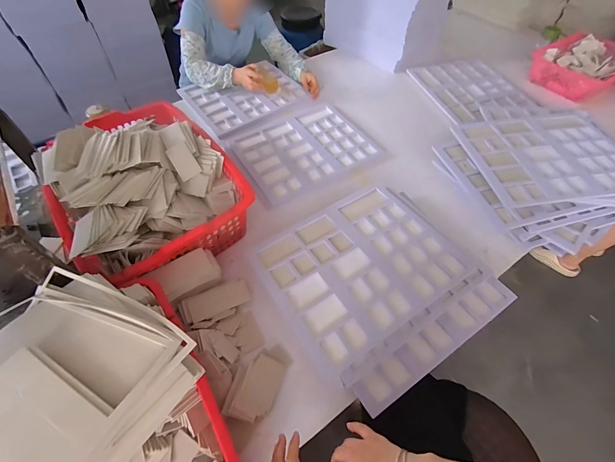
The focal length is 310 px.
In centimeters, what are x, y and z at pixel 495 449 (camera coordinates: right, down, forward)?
(41.0, 47.7, 67.9)

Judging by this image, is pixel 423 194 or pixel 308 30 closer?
pixel 423 194

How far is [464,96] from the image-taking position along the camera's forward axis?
122.3 centimetres

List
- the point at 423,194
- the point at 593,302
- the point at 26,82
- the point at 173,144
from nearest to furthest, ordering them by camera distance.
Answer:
the point at 173,144 → the point at 423,194 → the point at 593,302 → the point at 26,82

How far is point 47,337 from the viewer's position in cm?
44.1

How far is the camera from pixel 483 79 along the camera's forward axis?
4.181 feet

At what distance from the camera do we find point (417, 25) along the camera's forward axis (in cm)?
123.7

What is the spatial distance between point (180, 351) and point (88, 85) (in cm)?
211.5

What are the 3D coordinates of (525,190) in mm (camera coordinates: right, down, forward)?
(558, -103, 795)

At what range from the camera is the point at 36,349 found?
1.396 feet

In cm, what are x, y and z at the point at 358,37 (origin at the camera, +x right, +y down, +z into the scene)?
(22.8, -86.8, 139.3)

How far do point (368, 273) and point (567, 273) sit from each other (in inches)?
55.97

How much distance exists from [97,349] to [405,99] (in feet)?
4.721

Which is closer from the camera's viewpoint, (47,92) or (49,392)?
(49,392)

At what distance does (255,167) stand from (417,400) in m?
0.771

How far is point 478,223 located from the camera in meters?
0.848

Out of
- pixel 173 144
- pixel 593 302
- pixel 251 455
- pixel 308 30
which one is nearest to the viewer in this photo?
pixel 251 455

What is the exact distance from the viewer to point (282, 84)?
4.138ft

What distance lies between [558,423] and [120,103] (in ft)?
9.421

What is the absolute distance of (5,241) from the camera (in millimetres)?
444

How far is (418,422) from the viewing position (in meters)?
0.619

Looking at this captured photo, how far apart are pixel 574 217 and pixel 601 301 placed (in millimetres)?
1023

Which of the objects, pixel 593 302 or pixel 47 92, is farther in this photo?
pixel 47 92
